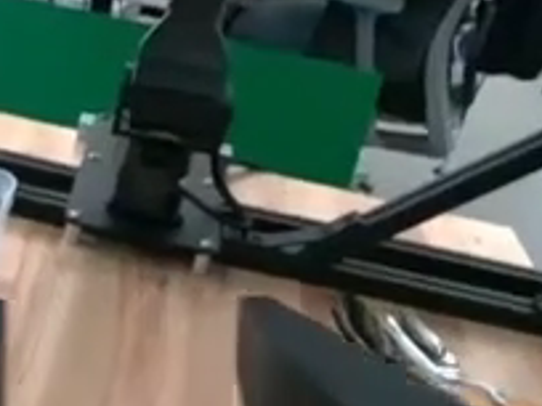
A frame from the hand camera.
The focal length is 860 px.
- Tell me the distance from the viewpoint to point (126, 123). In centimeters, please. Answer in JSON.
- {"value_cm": 65.9}
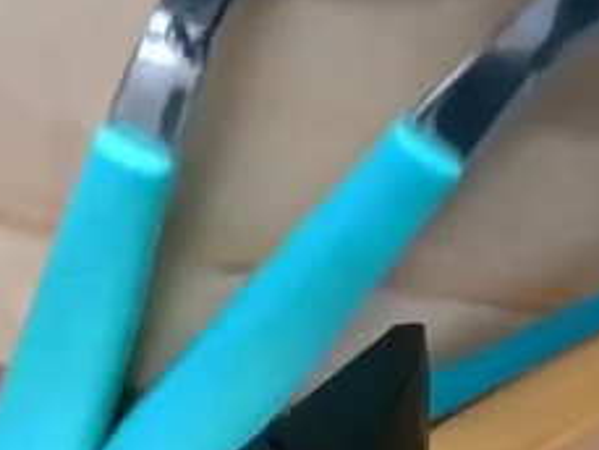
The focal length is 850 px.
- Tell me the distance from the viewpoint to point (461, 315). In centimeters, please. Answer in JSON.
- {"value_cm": 12.7}
